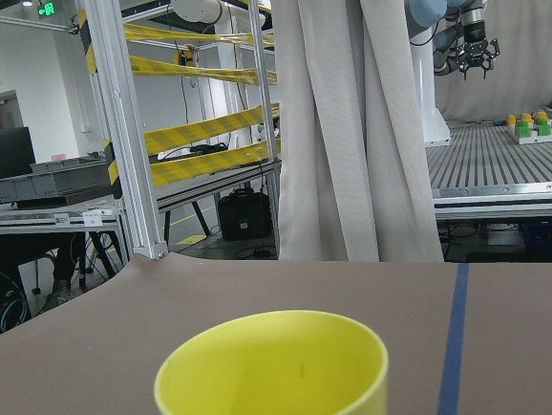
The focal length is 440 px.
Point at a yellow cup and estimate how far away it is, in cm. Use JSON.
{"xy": [286, 378], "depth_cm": 17.3}
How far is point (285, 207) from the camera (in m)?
1.080
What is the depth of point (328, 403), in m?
0.166
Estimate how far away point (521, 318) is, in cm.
32.6
